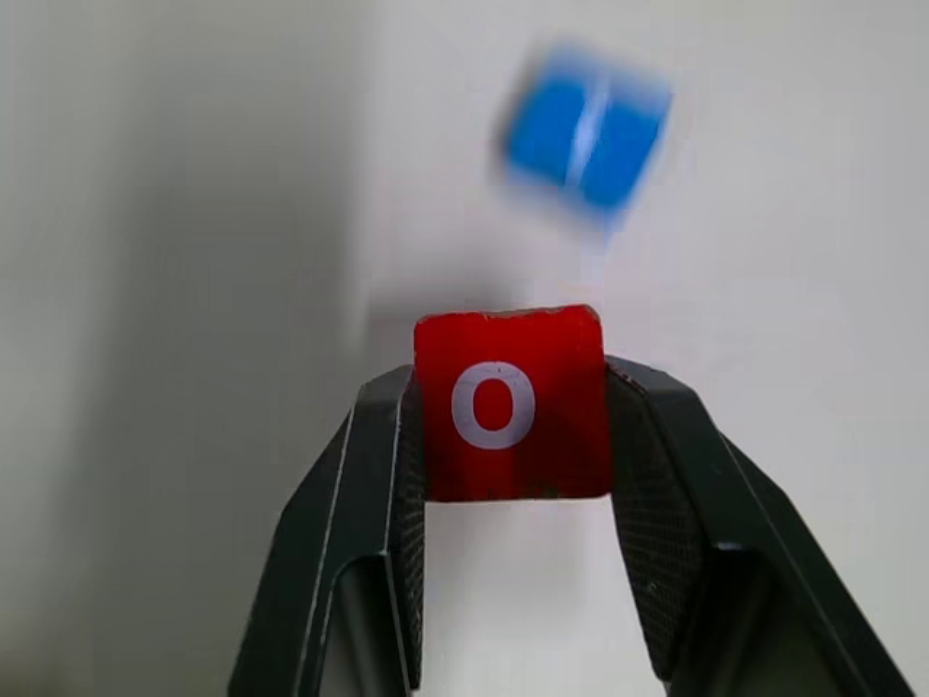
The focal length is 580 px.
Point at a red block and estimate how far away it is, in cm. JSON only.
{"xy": [514, 381], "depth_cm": 9.5}
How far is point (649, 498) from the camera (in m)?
0.072
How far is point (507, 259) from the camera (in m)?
0.152
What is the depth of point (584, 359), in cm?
9.5
